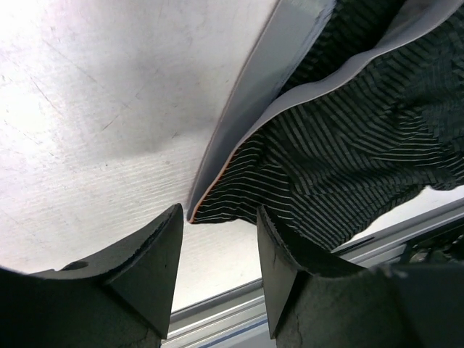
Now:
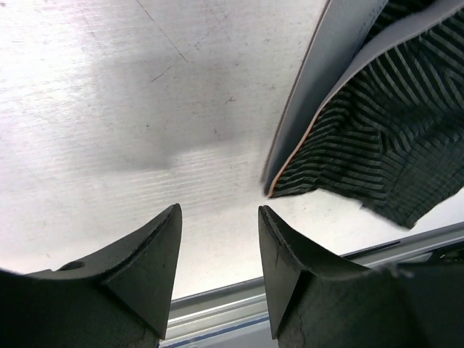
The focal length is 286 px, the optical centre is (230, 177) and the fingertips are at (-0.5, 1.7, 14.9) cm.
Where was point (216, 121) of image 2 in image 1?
[167, 153]
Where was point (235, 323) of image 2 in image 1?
[226, 333]
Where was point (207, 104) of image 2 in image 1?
[156, 140]
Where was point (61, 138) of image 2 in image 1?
[31, 184]
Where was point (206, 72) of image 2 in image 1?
[150, 115]
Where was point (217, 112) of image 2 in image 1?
[166, 146]
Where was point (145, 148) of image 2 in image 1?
[107, 184]
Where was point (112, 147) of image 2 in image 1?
[78, 186]
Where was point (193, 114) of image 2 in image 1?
[145, 150]
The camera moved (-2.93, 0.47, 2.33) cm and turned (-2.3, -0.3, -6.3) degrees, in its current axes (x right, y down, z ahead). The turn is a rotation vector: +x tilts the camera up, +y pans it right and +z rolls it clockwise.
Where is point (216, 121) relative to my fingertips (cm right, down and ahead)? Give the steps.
Same point in image 1: (167, 153)
Lens distortion: small
Corrected for the turn = (167, 153) rotated by (2.3, 0.3, 6.3) degrees = (172, 135)
Parallax in x = 172 − 216 = -44 px
Pixels from centre = 172 − 230 = -58 px
Depth = (focal length × move right − pixels from centre × move ahead) / parallax = (286 × (-2.93) − (-58) × 2.33) / (-44) = (-837.98 − (-135.14)) / (-44) = -702.84 / (-44) = 16.0 cm
Right of the camera = (x − centre x) × depth / focal length = (216 − 230) × 16.0 / 286 = -0.8 cm
Down from the camera = (y − centre y) × depth / focal length = (121 − 177) × 16.0 / 286 = -3.1 cm
From the fingertips = (right, down, depth) − fingertips = (-0.8, -3.1, 16.0) − (-0.5, 1.7, 14.9) = (-0.3, -4.8, 1.1) cm
Between the fingers? no
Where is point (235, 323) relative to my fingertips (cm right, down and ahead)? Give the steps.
Same point in image 1: (226, 333)
Lens distortion: small
Corrected for the turn = (226, 333) rotated by (2.3, 0.3, 6.3) degrees = (211, 317)
Parallax in x = 211 − 235 = -24 px
Pixels from centre = 211 − 230 = -19 px
Depth = (focal length × move right − pixels from centre × move ahead) / parallax = (286 × (-2.93) − (-19) × 2.33) / (-24) = (-837.98 − (-44.27)) / (-24) = -793.71 / (-24) = 33.1 cm
Right of the camera ≈ 0.6 cm
Down from the camera ≈ 17.1 cm
From the fingertips = (right, down, depth) − fingertips = (0.6, 17.1, 33.1) − (-0.5, 1.7, 14.9) = (1.1, 15.4, 18.2) cm
Between the fingers? no
